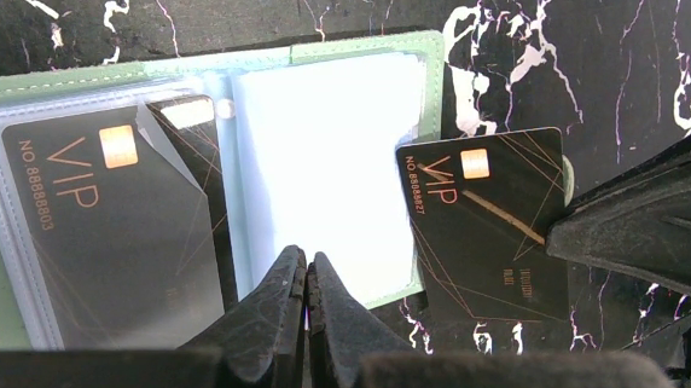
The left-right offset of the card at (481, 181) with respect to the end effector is 0.061 m to the right.
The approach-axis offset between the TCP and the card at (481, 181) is 0.038 m.
